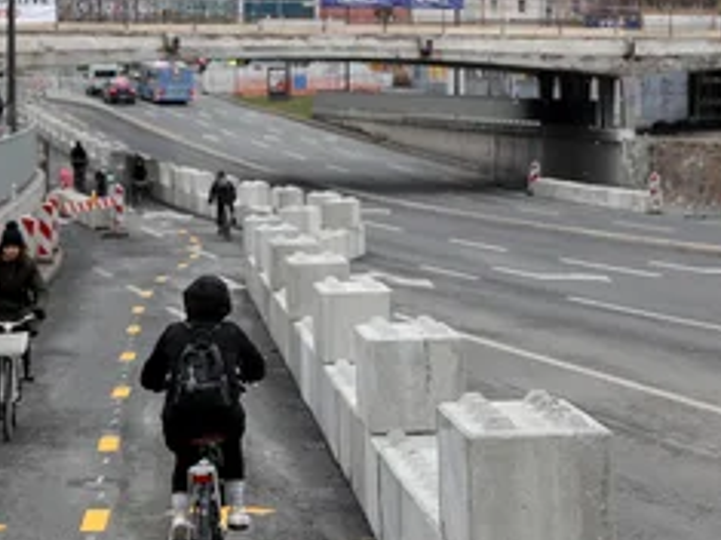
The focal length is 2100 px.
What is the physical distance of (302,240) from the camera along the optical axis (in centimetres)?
2450

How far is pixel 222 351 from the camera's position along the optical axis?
1216cm

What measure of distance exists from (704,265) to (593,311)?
10638 millimetres

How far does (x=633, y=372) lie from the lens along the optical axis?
72.6ft

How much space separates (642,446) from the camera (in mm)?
16984

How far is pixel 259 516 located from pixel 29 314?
16.1 ft

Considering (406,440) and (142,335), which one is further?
(142,335)

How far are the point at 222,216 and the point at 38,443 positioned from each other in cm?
3251

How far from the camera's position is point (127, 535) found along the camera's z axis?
13.1 m

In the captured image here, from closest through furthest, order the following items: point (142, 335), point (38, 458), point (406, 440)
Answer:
point (406, 440) → point (38, 458) → point (142, 335)

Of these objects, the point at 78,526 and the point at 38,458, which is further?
the point at 38,458

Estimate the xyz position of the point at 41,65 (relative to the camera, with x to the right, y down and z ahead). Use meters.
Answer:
(-11.93, -7.63, 77.97)

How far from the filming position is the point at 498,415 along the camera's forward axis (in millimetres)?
8991

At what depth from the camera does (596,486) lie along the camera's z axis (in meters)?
8.44

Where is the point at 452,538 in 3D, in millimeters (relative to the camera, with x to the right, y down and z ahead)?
(396, 1162, 9129)

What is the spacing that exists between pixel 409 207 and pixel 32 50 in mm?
18489

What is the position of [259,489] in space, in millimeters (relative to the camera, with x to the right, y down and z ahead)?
(-717, 1551, 14831)

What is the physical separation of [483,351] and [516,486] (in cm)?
1600

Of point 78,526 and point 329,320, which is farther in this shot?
point 329,320

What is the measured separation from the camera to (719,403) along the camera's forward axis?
64.6ft

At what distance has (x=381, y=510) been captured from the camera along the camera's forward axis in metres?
12.3

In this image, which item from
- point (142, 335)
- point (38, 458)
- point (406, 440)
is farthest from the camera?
point (142, 335)

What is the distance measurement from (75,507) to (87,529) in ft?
2.76
